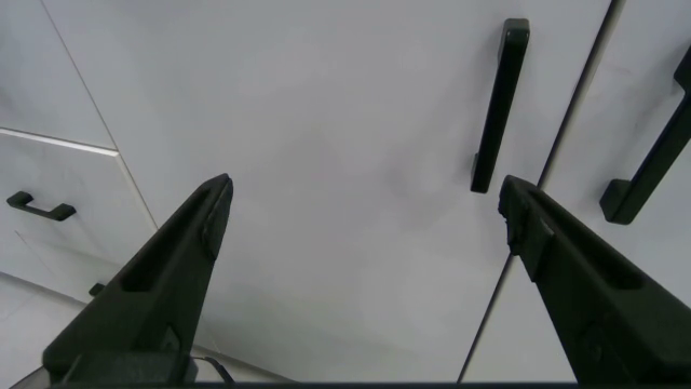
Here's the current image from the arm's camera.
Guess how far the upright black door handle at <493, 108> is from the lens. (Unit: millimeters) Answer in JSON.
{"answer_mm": 175}
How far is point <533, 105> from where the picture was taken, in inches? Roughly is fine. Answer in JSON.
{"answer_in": 7}
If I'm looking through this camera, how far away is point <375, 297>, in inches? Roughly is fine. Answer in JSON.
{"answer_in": 13}
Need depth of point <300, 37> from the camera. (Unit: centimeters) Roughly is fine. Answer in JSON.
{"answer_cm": 21}
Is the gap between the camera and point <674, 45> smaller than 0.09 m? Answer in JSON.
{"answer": false}
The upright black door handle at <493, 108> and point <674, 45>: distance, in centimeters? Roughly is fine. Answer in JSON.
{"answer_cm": 8}
